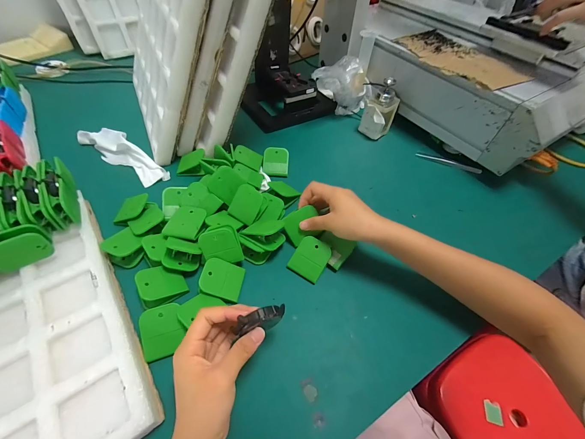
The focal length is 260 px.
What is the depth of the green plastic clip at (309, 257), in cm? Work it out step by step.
Edges: (321, 241), (300, 275)
Actual size ≈ 5.8 cm
Apparent size = sqrt((321 - 300)^2 + (275 - 241)^2) = 40 px
Depth = focal length * actual size / apparent size = 260 * 5.8 / 40 = 37.7 cm
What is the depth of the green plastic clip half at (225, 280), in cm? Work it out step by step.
Edges: (201, 271), (242, 287)
Actual size ≈ 5.7 cm
Apparent size = sqrt((242 - 201)^2 + (287 - 271)^2) = 44 px
Depth = focal length * actual size / apparent size = 260 * 5.7 / 44 = 33.7 cm
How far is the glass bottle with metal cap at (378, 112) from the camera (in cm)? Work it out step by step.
Edges: (386, 78), (376, 140)
Actual size ≈ 13.4 cm
Apparent size = sqrt((386 - 376)^2 + (140 - 78)^2) = 63 px
Depth = focal length * actual size / apparent size = 260 * 13.4 / 63 = 55.3 cm
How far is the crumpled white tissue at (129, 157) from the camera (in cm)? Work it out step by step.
Edges: (80, 130), (155, 183)
Actual size ≈ 17.2 cm
Apparent size = sqrt((155 - 80)^2 + (183 - 130)^2) = 92 px
Depth = focal length * actual size / apparent size = 260 * 17.2 / 92 = 48.6 cm
